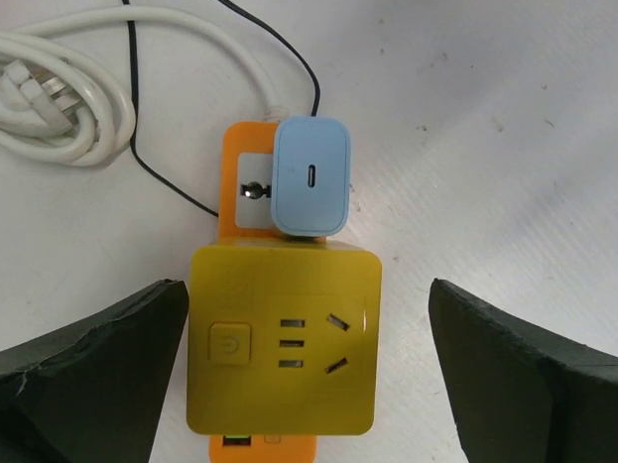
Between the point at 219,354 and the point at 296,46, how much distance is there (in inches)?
6.83

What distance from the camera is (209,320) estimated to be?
5.23 inches

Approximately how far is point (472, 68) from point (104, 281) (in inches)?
8.97

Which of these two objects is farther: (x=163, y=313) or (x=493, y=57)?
(x=493, y=57)

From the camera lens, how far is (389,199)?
0.23 metres

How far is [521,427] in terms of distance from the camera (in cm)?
8.2

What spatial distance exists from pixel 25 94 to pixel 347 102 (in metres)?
0.16

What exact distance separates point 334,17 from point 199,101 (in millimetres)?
87

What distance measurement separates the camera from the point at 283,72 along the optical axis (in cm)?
23.4

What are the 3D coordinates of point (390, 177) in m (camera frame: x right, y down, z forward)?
(0.043, -0.029, 0.231)

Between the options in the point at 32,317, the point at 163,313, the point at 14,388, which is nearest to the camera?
the point at 14,388

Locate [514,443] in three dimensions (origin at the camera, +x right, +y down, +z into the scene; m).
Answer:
(0.041, 0.043, 0.085)

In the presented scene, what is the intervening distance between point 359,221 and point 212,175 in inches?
3.21

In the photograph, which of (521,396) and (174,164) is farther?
(174,164)

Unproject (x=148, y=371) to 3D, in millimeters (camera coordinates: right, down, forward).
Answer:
(-44, 38, 116)

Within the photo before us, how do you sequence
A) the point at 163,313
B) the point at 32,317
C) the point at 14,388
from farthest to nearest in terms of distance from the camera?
1. the point at 32,317
2. the point at 163,313
3. the point at 14,388

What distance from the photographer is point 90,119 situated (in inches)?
8.57

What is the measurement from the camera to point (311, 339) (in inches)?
5.26

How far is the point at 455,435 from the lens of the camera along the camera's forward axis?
0.22 metres

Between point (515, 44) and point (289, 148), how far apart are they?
0.16 meters

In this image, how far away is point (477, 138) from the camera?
23.3 centimetres

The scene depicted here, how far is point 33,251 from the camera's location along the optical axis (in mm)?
224

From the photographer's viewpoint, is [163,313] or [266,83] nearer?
[163,313]
